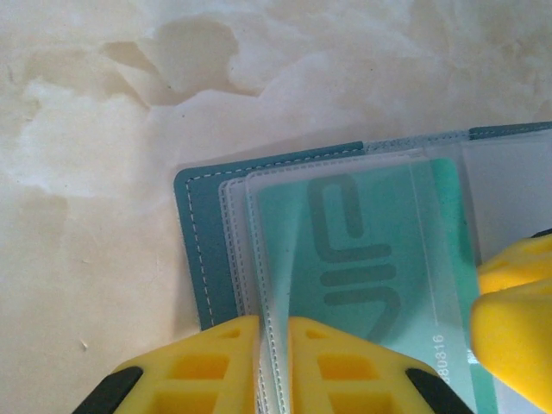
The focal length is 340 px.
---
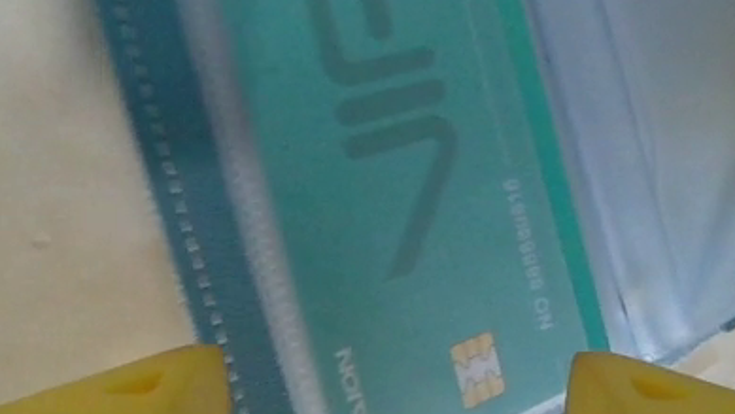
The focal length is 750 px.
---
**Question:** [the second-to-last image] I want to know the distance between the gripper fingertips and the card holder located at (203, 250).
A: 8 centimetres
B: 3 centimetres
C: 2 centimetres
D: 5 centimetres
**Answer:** B

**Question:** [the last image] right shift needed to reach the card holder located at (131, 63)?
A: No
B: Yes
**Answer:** A

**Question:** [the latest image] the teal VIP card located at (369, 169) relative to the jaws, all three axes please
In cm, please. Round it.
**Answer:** Left by 0 centimetres, up by 1 centimetre and forward by 4 centimetres.

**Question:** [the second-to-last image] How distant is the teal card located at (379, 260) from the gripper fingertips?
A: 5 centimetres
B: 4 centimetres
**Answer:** B

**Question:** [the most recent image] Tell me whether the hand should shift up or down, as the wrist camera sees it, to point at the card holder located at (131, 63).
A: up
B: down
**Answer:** A

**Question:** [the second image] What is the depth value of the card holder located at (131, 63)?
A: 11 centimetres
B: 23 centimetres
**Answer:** A

